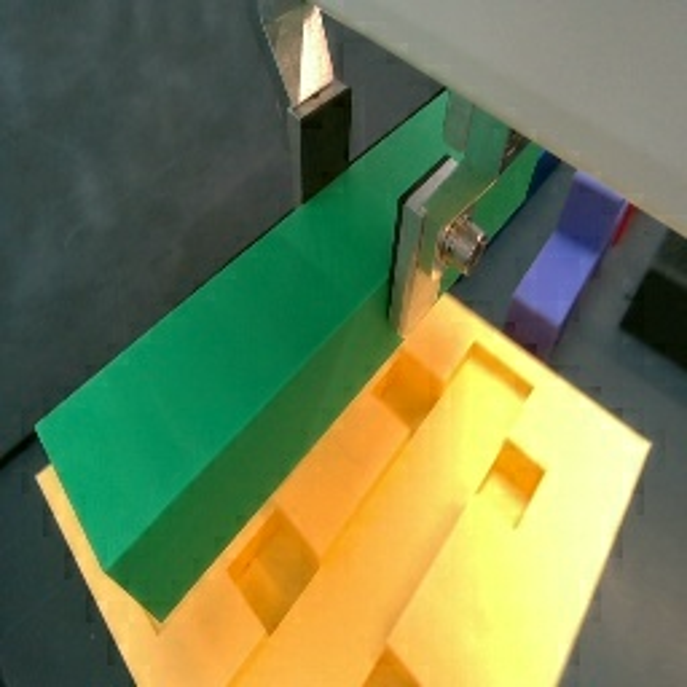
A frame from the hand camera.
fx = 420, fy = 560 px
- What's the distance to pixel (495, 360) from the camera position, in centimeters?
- 25.3 centimeters
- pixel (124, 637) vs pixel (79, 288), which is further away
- pixel (79, 288)
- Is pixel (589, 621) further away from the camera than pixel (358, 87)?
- no
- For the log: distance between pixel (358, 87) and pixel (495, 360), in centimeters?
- 30.0 centimeters
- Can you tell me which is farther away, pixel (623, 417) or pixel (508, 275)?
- pixel (508, 275)
